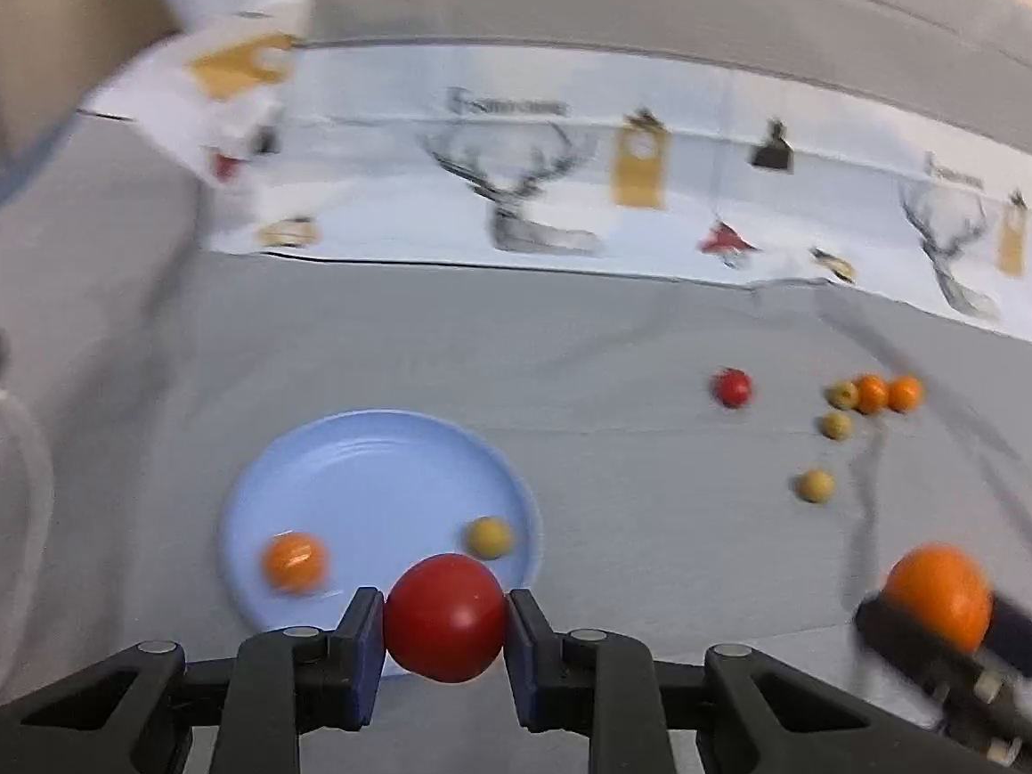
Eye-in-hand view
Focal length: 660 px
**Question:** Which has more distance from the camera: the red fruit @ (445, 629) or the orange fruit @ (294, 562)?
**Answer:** the orange fruit

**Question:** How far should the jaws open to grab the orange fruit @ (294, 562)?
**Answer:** 4.1 centimeters

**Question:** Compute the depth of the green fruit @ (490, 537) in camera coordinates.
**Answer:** 41.0 centimeters

